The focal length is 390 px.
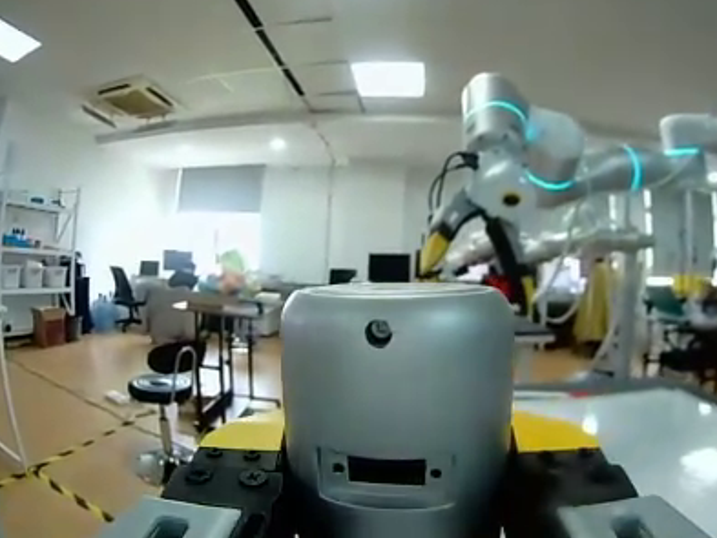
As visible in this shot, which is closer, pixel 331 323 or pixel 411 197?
pixel 331 323

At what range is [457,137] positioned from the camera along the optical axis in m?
4.144

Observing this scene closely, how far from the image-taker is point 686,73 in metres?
1.971

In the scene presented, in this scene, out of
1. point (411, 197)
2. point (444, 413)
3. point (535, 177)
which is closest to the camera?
point (444, 413)

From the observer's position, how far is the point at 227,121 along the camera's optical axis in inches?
156.80

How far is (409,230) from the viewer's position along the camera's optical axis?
479.5 centimetres

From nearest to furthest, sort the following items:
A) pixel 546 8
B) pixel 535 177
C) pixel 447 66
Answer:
1. pixel 535 177
2. pixel 546 8
3. pixel 447 66

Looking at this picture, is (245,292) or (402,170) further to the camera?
(402,170)

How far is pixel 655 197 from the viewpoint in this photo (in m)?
3.637

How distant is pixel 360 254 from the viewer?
15.892 feet

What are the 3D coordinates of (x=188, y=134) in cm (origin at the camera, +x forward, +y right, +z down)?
(415.4, -209.0, -157.9)

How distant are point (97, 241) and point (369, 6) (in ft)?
14.208

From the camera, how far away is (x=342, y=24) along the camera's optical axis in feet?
7.544

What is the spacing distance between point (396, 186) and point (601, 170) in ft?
14.182

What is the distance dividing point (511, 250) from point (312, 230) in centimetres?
451.6

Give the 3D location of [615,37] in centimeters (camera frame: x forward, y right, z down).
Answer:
(187.5, 173.6, -161.1)

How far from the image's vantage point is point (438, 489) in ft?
0.224

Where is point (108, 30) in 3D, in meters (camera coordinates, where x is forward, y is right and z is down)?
(2.035, -1.962, -1.721)

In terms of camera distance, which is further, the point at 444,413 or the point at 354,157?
the point at 354,157

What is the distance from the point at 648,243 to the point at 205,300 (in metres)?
2.437

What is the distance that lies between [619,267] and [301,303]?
2473 millimetres

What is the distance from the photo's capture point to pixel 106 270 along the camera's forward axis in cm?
440.5

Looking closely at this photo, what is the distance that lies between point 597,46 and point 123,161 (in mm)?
5610
